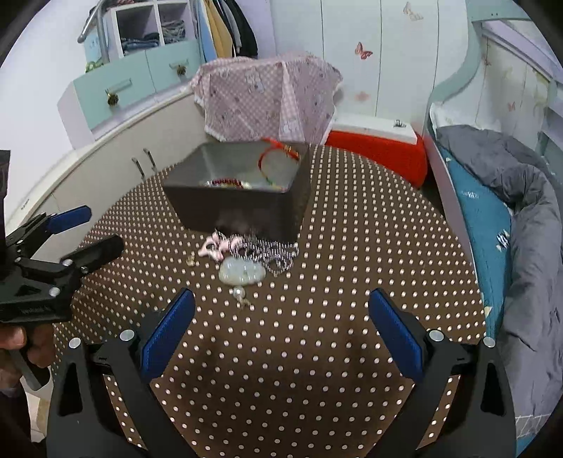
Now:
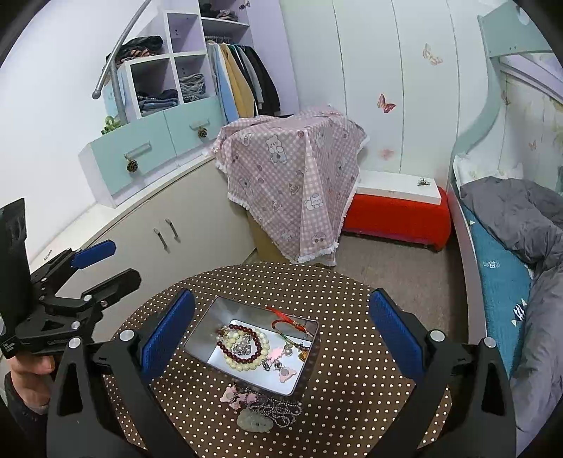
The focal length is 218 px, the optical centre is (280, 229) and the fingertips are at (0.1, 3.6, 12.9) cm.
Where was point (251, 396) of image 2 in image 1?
[236, 241]
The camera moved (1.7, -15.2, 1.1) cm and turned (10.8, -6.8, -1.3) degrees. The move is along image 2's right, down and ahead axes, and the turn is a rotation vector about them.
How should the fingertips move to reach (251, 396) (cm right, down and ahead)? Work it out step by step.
Match in image 1: (236, 241)
Lens distortion: too large to triangulate
Estimated depth: about 20.7 cm
Right of the camera: about -3.6 cm
Down from the camera: about 20.5 cm
From the fingertips = (right, down, depth) - fingertips = (-3.6, 20.5, 20.7) - (0.1, 3.6, 12.9) = (-3.7, 16.9, 7.8) cm
Between the fingers? no
